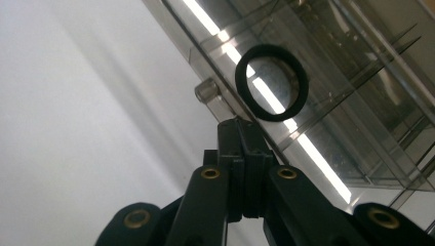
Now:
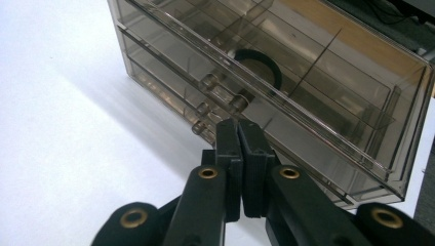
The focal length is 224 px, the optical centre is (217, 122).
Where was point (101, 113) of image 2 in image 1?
[162, 32]
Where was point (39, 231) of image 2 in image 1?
[96, 132]
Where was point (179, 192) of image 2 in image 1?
hidden
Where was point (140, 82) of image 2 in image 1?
[206, 8]
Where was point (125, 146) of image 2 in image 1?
[183, 72]
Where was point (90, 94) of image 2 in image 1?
[154, 9]
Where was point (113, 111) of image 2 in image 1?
[175, 33]
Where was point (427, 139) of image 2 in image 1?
out of view
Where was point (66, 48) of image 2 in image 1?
out of view
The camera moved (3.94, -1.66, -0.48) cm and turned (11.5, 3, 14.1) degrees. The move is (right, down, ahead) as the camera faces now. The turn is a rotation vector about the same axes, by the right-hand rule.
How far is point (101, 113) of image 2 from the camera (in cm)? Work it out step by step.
In image 1: (162, 32)
Lens distortion: small
With the camera's turn undone = (162, 32) rotated by (-11.5, -3, -14.1) degrees = (138, 96)
Disparity in x = 138 - 101 = 37 px
Pixels from centre = 138 - 217 = -79 px
Depth = (focal length * move right - pixels from centre * move ahead) / disparity = (224 * 3.94 - (-79) * (-0.48)) / 37 = (882.56 - 37.92) / 37 = 844.64 / 37 = 22.8 cm
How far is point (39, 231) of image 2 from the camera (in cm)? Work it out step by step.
In image 1: (96, 132)
Lens distortion: small
With the camera's turn undone = (96, 132) rotated by (-11.5, -3, -14.1) degrees = (87, 212)
Disparity in x = 87 - 39 = 48 px
Pixels from centre = 87 - 217 = -130 px
Depth = (focal length * move right - pixels from centre * move ahead) / disparity = (224 * 3.94 - (-130) * (-0.48)) / 48 = (882.56 - 62.4) / 48 = 820.16 / 48 = 17.1 cm
